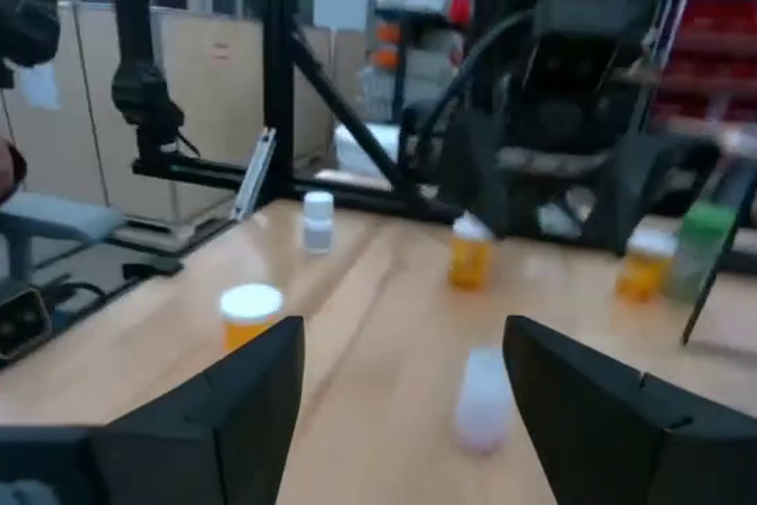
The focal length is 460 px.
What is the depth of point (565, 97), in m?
0.274
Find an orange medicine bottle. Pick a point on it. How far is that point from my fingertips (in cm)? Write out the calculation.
Where the fingertips would meet: pixel (405, 333), depth ≈ 10.9 cm
Orange medicine bottle: pixel (471, 239), depth ≈ 46.7 cm
Forward = object depth - fingertip depth = 46.7 - 10.9 = 35.8 cm
Right of the fingertips ≈ 10.3 cm
Down from the fingertips ≈ -3.5 cm
Distance = √(forward² + right² + down²) = √(35.8² + 10.3² + (-3.5)²) = 37.4 cm
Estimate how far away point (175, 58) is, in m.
2.143
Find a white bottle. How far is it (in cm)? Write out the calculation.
Position in the image: (484, 415)
Opposite edges: (484, 348), (484, 452)
Size in pixels = 452 - 348 = 104 px
Actual size ≈ 6.9 cm
Distance = focal length × actual size / size in pixels = 460 × 6.9 / 104 = 30.5 cm
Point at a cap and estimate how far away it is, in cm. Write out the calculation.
Position in the image: (250, 300)
Opposite edges: (220, 303), (282, 303)
Size in pixels = 282 - 220 = 62 px
Actual size ≈ 4.2 cm
Distance = focal length × actual size / size in pixels = 460 × 4.2 / 62 = 31.2 cm
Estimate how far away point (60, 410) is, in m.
0.303
